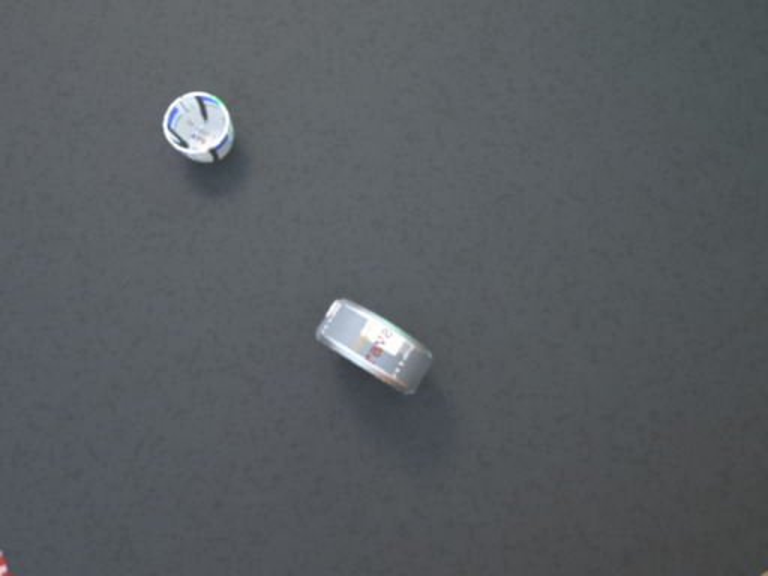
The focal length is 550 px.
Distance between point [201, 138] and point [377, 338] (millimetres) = 255
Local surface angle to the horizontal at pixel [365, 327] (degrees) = 13
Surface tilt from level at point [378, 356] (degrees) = 12
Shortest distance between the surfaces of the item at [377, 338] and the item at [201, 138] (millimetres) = 164
